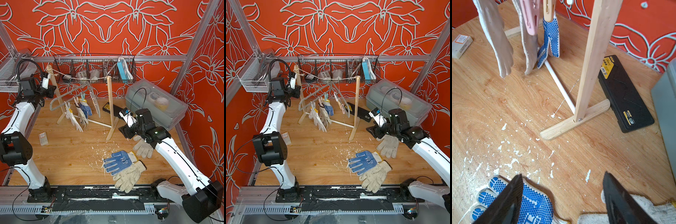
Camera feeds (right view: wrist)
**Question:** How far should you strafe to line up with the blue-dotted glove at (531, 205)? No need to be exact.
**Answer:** The side-to-side move that centers the gripper on the blue-dotted glove at (531, 205) is 7 centimetres to the left.

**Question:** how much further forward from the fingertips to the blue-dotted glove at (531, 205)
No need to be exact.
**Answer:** Looking down the gripper's axis, the fingertips are behind the blue-dotted glove at (531, 205) by 10 centimetres.

